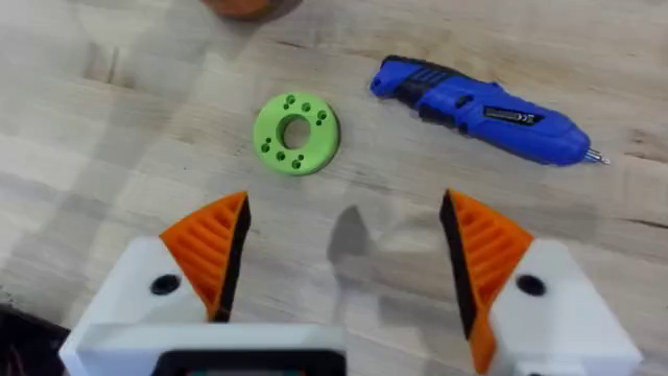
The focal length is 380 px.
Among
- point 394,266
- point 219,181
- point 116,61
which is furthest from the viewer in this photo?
point 116,61

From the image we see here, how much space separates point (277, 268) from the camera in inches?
16.01

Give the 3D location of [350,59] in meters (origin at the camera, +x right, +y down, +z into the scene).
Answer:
(0.012, -0.135, 0.417)

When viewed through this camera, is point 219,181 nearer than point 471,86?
No

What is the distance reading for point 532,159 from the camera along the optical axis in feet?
1.172

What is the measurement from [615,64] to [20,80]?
0.688 meters

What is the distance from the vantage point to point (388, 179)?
1.299ft

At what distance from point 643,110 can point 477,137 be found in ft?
0.521

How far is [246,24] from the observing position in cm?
44.2

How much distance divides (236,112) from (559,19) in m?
0.353

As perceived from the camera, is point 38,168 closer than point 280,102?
No

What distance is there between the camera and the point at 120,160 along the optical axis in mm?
453

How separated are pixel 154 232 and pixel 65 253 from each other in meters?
0.119

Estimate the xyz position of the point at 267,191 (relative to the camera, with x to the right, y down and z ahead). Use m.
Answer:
(-0.078, 0.010, 0.417)

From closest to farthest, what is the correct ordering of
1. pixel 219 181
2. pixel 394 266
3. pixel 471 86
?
1. pixel 471 86
2. pixel 394 266
3. pixel 219 181

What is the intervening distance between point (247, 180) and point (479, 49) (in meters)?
0.282

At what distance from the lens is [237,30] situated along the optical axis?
17.45 inches

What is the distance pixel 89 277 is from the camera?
1.460 feet

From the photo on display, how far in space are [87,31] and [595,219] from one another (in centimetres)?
61.4

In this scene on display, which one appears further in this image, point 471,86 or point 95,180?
point 95,180

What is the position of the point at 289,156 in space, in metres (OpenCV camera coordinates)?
(-0.051, -0.027, 0.395)

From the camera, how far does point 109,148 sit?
1.499 feet

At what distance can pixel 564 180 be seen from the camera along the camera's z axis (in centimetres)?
36.7
